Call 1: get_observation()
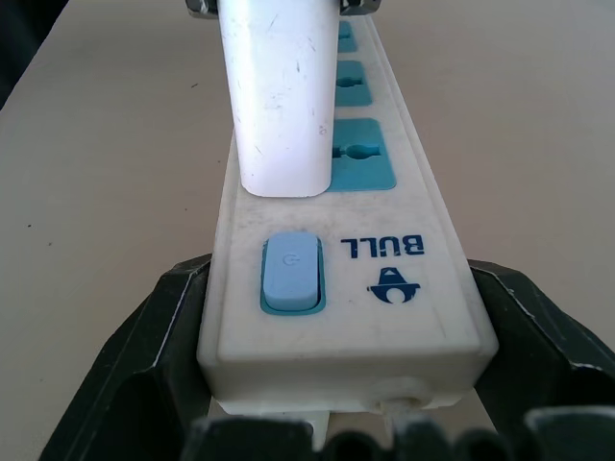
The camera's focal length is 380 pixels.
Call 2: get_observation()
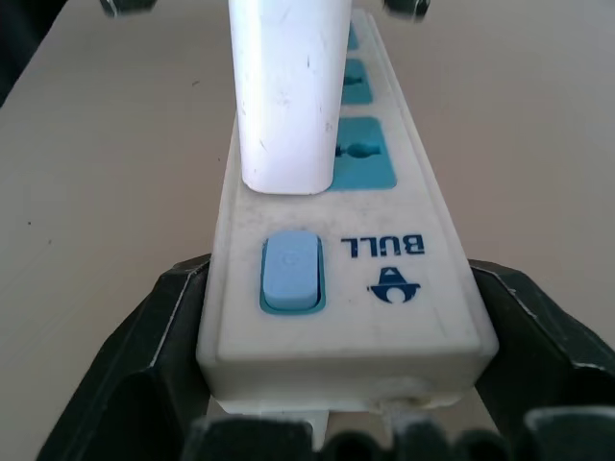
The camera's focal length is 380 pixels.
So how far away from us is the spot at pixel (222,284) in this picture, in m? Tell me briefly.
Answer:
Somewhere near 0.078 metres.
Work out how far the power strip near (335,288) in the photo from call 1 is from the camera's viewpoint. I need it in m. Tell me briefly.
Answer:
The depth is 0.077 metres.
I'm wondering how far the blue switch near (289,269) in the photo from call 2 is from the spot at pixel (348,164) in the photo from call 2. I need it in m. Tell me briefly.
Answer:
approx 0.038 metres
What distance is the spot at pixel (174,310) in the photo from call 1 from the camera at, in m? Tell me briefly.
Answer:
Approximately 0.069 metres.
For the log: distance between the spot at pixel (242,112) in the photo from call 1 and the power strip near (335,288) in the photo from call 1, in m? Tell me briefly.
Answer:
0.042 metres or so.
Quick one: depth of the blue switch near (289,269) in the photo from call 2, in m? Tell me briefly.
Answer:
Around 0.077 metres.
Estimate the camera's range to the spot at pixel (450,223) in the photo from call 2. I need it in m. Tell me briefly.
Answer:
About 0.088 metres.
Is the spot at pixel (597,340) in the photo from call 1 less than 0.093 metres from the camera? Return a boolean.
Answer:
True
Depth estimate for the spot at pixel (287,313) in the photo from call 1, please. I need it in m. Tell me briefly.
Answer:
Estimated at 0.073 metres.
